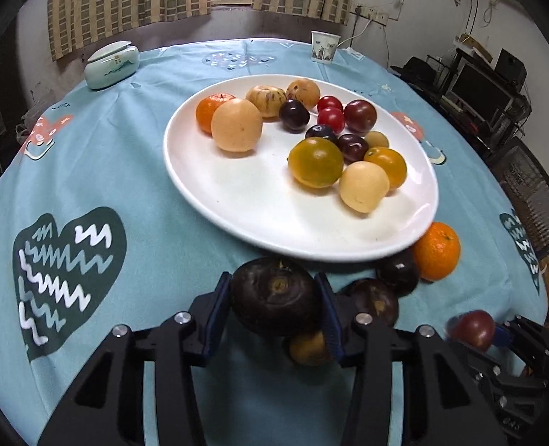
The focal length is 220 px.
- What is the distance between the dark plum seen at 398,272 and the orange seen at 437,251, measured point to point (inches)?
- 1.4 in
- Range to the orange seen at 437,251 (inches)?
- 4.8 in
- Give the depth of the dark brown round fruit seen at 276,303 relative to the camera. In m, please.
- 0.097 m
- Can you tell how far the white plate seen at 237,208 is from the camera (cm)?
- 15.0 cm
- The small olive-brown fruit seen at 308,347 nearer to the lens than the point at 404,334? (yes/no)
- no
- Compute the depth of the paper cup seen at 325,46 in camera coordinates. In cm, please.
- 38.7 cm
